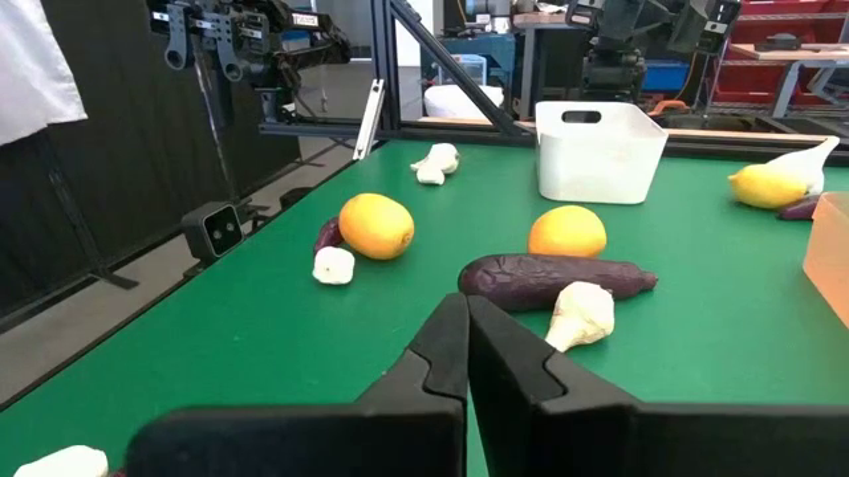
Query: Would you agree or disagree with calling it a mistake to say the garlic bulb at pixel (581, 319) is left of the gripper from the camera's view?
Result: Agree
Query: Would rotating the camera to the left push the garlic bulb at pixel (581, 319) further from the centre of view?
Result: Yes
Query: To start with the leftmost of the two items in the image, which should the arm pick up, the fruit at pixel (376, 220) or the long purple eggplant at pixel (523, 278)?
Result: The fruit
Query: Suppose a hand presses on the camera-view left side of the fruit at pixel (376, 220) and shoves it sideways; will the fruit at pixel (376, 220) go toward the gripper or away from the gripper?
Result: Toward the gripper
